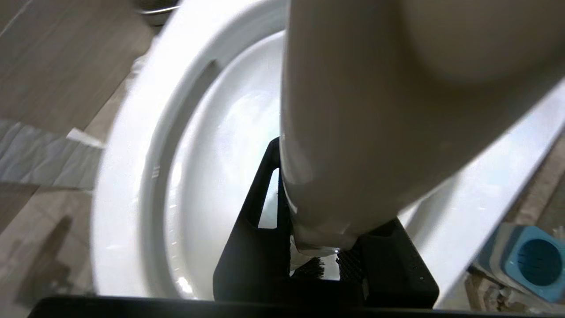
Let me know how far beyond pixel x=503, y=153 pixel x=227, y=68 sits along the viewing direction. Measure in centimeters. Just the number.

7.1

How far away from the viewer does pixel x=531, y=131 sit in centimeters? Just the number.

26.9

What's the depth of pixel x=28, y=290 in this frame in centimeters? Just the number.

65.9

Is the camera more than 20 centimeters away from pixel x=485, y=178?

yes

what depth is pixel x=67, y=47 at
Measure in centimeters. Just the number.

54.4

